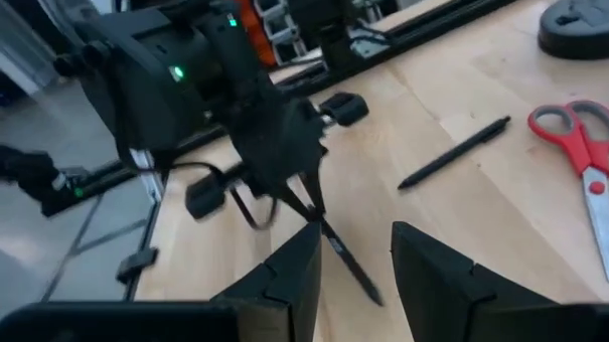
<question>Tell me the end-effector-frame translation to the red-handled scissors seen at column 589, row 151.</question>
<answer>right: 22.3 centimetres, down: 2.0 centimetres, forward: 18.0 centimetres</answer>
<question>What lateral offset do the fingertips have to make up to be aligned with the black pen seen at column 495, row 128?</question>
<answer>right: 17.5 centimetres</answer>
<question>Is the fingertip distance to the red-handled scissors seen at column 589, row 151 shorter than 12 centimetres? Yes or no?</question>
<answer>no</answer>
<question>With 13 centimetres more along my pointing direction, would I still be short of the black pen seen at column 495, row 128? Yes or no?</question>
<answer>yes</answer>
